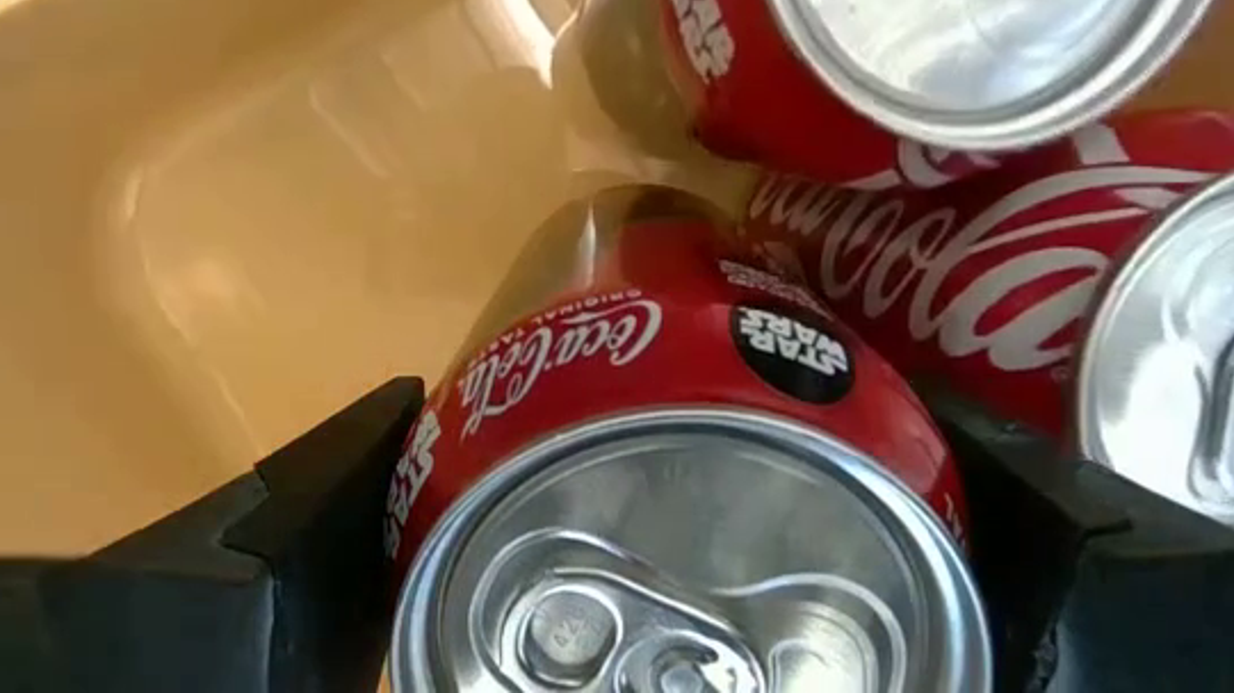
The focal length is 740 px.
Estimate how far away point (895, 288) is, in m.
0.12
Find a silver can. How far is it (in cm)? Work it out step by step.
Pixel: (689, 552)
Opposite edges: (420, 550), (956, 550)
Size in pixels = 956 - 420 = 536 px
Physical size ≈ 4.9 cm
Depth = focal length · physical size / size in pixels = 740 · 4.9 / 536 = 6.8 cm
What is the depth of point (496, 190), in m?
0.20
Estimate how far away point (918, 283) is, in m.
0.11
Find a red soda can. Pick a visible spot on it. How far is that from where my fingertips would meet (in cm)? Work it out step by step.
Where the fingertips would meet: at (625, 413), depth ≈ 10.9 cm
Red soda can: at (674, 479), depth ≈ 6.6 cm
Forward = object depth - fingertip depth = 6.6 - 10.9 = -4.3 cm
Right of the fingertips ≈ 0.0 cm
Down from the fingertips ≈ -0.1 cm
Straight-line distance = √(forward² + right² + down²) = √((-4.3)² + 0.0² + (-0.1)²) = 4.3 cm
